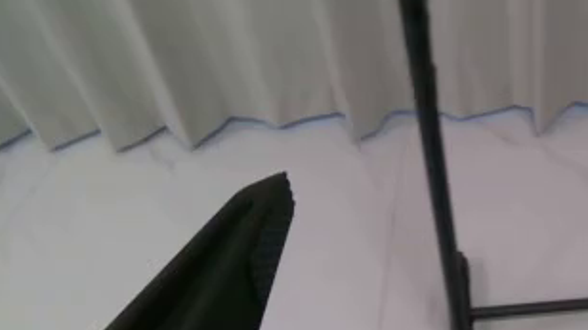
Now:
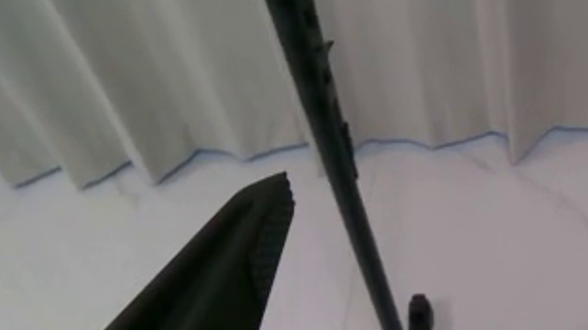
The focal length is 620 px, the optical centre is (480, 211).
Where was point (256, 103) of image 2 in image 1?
[292, 74]
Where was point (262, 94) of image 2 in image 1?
[298, 65]
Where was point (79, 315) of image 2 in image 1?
[125, 269]
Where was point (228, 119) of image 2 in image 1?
[263, 88]
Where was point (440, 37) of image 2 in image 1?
[473, 14]
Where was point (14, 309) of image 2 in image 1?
[60, 263]
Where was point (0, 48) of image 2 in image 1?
[50, 12]
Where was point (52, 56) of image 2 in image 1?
[98, 21]
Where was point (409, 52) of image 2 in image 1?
[443, 27]
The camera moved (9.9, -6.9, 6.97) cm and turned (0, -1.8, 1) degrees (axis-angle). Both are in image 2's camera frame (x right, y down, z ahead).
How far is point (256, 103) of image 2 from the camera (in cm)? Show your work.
Match in image 1: (292, 74)
Lens distortion: small
Without the rotation = (292, 74) rotated by (0, 1.8, -1) degrees = (311, 78)
Disparity in x = 311 − 256 = 55 px
Pixels from centre = 311 − 480 = -169 px
Depth = (focal length × move right − pixels from centre × move ahead) / disparity = (620 × 9.9 − (-169) × 6.97) / 55 = (6138 − (-1177.93)) / 55 = 7315.93 / 55 = 133.0 cm
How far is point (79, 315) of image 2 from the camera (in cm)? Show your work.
Match in image 1: (125, 269)
Lens distortion: too large to triangulate
Depth ≈ 112.5 cm
